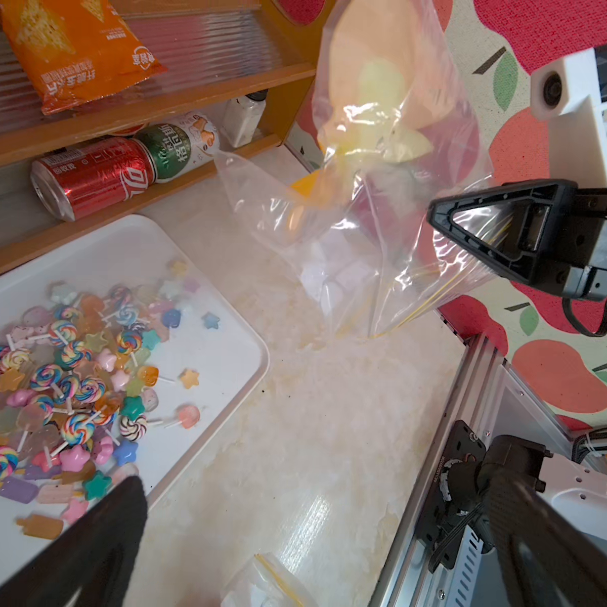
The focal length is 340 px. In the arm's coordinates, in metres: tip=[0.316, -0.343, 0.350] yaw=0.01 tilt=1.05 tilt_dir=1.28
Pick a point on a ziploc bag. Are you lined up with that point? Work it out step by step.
Ziploc bag: at (407, 83)
Where the gripper would land if lowered straight down: (165, 497)
Error right in the image ≈ 0.046 m
Error up in the image ≈ 0.183 m
Image right, in the arm's axes = (cos(yaw), sin(yaw)) = (cos(0.01), sin(0.01)) = (1.000, 0.010)
Image up, in the arm's axes = (-sin(yaw), cos(yaw)) = (-0.010, 1.000)
Move = error right · image right + error up · image up = 0.046 · (1.000, 0.010) + 0.183 · (-0.010, 1.000) = (0.044, 0.183) m
New position = tip + move = (0.316, -0.343) + (0.044, 0.183) = (0.360, -0.160) m
Length of the move = √(0.044² + 0.183²) = 0.188 m
Lined up (within 0.02 m)? 0.188 ≥ 0.02, so no
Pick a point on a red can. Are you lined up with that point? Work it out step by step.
Red can: at (91, 178)
Where the gripper would land if lowered straight down: (165, 497)
Error right in the image ≈ -0.143 m
Error up in the image ≈ 0.287 m
Image right, in the arm's axes = (cos(yaw), sin(yaw)) = (cos(0.01), sin(0.01)) = (1.000, 0.010)
Image up, in the arm's axes = (-sin(yaw), cos(yaw)) = (-0.010, 1.000)
Move = error right · image right + error up · image up = -0.143 · (1.000, 0.010) + 0.287 · (-0.010, 1.000) = (-0.146, 0.286) m
New position = tip + move = (0.316, -0.343) + (-0.146, 0.286) = (0.170, -0.057) m
Length of the move = √((-0.146)² + 0.286²) = 0.321 m
Lined up (within 0.02 m)? 0.321 ≥ 0.02, so no
